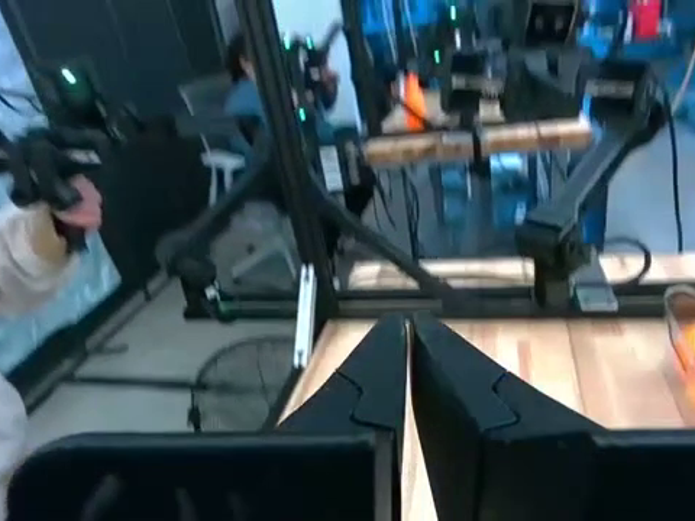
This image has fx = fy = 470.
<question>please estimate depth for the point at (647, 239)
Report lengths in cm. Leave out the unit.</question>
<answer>238.8</answer>
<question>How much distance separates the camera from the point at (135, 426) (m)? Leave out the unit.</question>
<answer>1.879</answer>
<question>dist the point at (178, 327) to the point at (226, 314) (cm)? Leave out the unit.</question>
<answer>176.0</answer>
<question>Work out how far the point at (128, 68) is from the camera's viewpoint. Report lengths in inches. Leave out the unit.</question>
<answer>112.8</answer>
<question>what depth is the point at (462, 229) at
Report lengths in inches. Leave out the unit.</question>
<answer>110.9</answer>
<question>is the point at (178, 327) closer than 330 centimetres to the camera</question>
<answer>yes</answer>
